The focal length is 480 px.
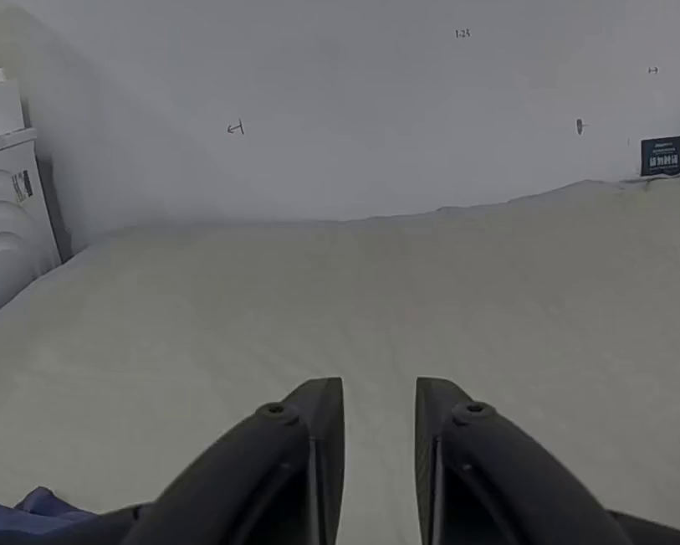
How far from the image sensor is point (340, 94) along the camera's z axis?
120.2 cm

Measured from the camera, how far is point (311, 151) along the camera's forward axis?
126.8cm

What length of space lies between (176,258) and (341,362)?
58.7cm

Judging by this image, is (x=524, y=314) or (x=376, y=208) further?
(x=376, y=208)

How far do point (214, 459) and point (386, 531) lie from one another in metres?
0.389

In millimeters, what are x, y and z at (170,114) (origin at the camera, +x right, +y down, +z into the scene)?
(-489, -429, 1238)

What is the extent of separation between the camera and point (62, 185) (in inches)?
52.53

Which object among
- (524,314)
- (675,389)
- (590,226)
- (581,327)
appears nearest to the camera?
(675,389)

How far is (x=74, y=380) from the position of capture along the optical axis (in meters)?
0.647

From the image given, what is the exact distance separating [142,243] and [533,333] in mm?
968

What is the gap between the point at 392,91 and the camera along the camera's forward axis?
3.915 ft

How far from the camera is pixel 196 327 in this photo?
0.775 metres

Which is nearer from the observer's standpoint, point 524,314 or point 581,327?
point 581,327

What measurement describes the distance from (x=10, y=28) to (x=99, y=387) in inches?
48.96

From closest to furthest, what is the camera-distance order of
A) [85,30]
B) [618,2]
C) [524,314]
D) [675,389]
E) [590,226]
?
1. [675,389]
2. [524,314]
3. [590,226]
4. [618,2]
5. [85,30]

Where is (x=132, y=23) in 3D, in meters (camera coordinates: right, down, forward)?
(-0.606, -0.670, 1.134)

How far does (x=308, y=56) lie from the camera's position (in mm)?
1164

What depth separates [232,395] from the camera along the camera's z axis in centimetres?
61.0

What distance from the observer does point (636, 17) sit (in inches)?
41.86

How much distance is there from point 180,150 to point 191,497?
4.383 ft

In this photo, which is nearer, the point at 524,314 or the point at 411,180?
the point at 524,314

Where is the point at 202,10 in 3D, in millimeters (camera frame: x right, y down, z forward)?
(-389, -691, 1117)

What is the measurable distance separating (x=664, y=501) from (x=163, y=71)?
1.395m
